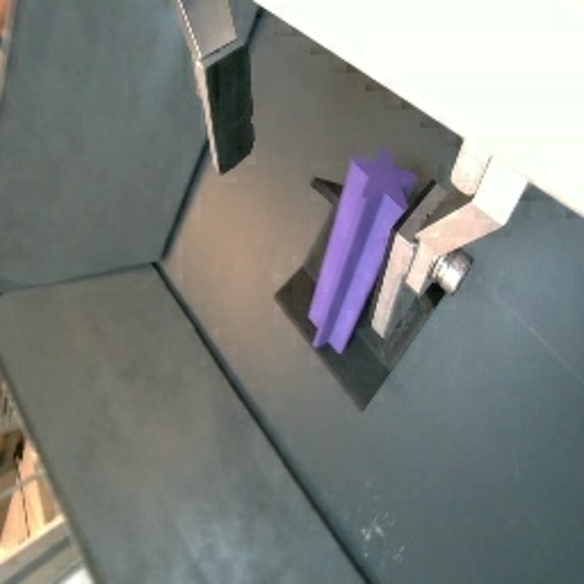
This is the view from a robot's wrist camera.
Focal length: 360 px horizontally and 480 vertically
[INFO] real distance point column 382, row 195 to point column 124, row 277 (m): 0.386
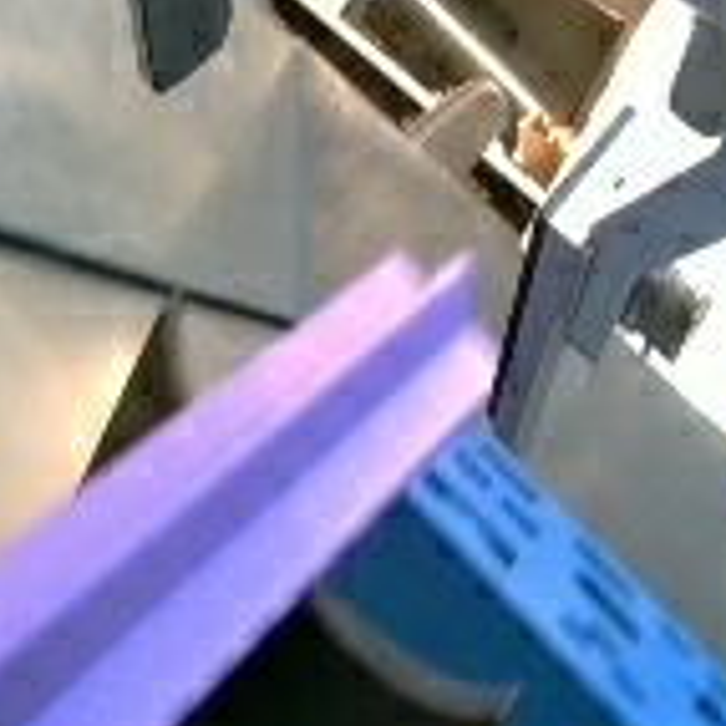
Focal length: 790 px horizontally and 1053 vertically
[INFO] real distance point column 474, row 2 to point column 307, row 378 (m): 2.603
